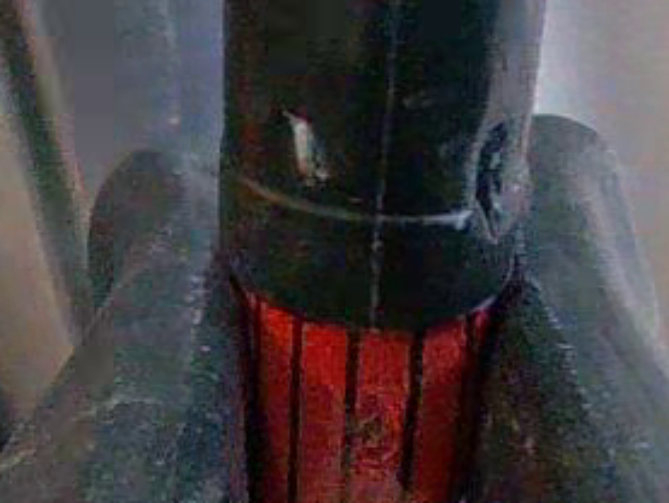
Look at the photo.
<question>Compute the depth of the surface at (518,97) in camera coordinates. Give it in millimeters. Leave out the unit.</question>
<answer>66</answer>
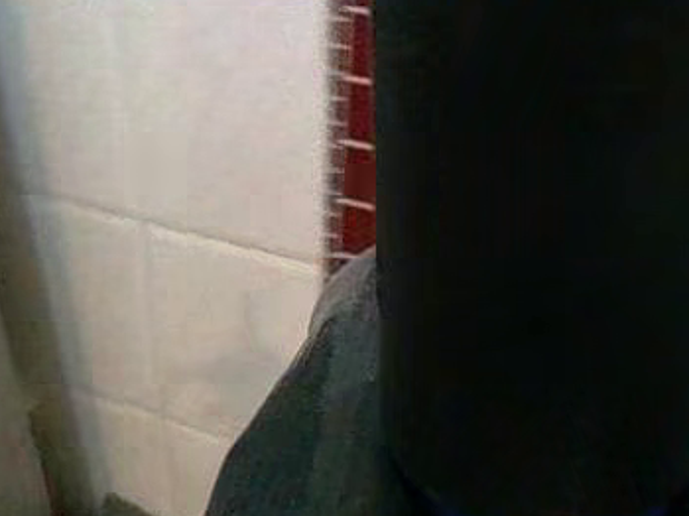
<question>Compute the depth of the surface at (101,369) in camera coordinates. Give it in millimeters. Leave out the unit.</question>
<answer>793</answer>
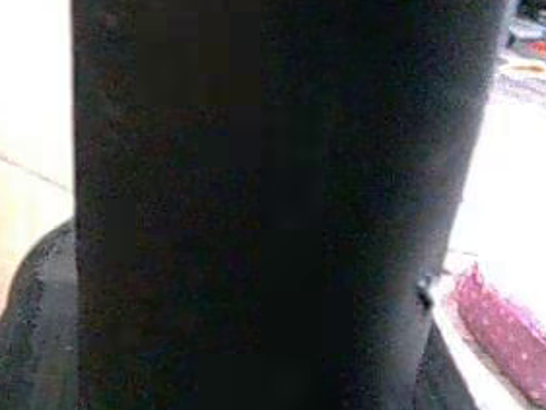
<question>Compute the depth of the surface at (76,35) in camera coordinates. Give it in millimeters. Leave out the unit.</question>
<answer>57</answer>
